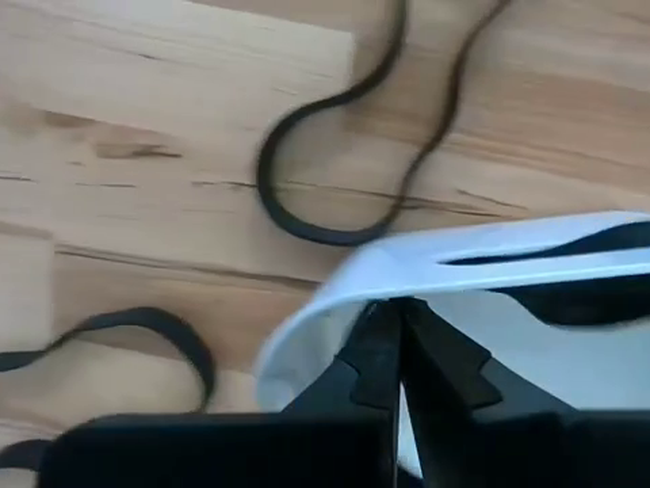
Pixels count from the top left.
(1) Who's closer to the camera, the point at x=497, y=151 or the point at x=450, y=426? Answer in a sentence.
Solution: That would be the point at x=450, y=426.
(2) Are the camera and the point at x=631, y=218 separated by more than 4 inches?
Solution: Yes
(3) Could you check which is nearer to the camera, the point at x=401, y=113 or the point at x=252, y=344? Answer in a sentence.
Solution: That would be the point at x=401, y=113.
